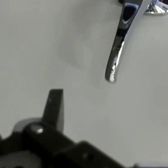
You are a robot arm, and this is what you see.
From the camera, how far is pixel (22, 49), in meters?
0.361m.
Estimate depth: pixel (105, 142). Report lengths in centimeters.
32.0cm from the camera.
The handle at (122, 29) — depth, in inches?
Estimated at 11.0in.
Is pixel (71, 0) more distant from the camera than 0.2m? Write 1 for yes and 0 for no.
1
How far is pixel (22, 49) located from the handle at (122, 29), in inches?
I get 5.5in.
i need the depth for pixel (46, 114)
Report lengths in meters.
Somewhere near 0.130m.
